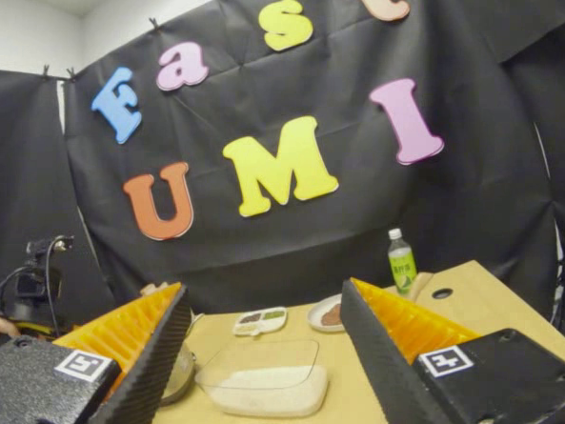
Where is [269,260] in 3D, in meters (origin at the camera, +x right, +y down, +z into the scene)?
(-0.042, 0.186, 1.023)

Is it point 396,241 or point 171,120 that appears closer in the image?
point 396,241

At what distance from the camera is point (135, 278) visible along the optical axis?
3.769ft

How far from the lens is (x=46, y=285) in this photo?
0.319 m

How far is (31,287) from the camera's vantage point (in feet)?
1.025

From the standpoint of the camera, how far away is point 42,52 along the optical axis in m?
1.360

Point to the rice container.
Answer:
[265, 387]

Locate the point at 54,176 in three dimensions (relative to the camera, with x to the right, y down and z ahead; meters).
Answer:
(-0.951, -0.130, 1.037)

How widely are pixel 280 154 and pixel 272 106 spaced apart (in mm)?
195

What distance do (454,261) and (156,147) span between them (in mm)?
1176

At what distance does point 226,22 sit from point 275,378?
1.284 metres

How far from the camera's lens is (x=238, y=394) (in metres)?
0.396

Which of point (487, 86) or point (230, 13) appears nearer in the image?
point (487, 86)

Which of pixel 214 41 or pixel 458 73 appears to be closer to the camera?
pixel 458 73

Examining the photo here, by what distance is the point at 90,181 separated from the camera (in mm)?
1119

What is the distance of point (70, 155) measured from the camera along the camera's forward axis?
1.116m

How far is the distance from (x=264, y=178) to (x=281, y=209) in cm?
12.8

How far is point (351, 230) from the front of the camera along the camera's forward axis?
956 mm
